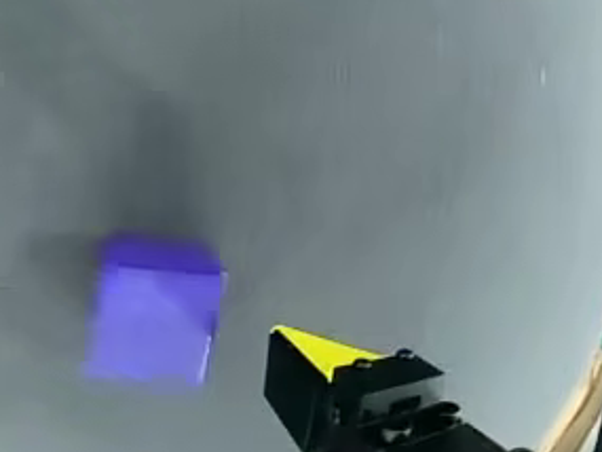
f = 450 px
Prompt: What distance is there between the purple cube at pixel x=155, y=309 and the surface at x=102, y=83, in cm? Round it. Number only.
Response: 7

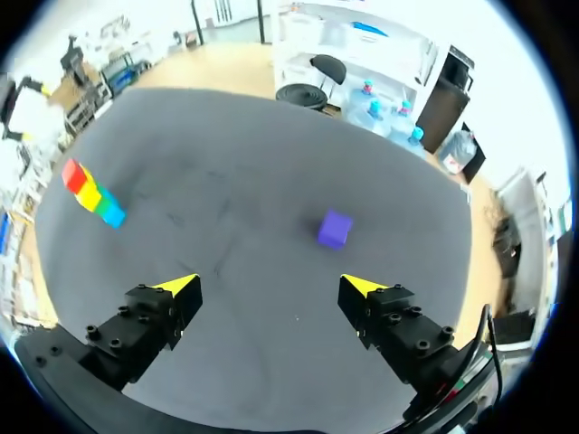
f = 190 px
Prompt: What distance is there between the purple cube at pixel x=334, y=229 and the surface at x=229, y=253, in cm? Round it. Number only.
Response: 12

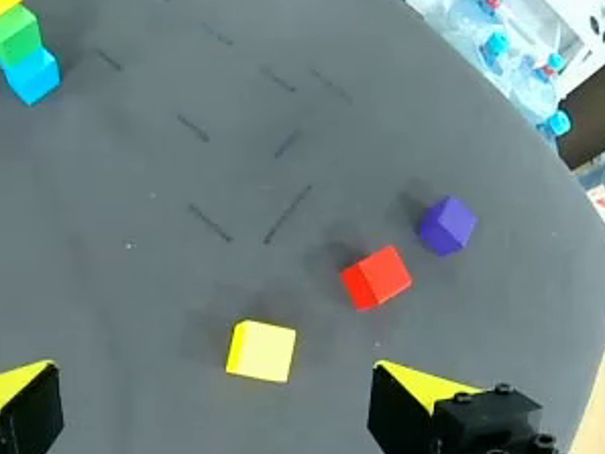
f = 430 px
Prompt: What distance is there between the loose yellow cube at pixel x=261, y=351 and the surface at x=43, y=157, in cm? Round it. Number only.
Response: 19

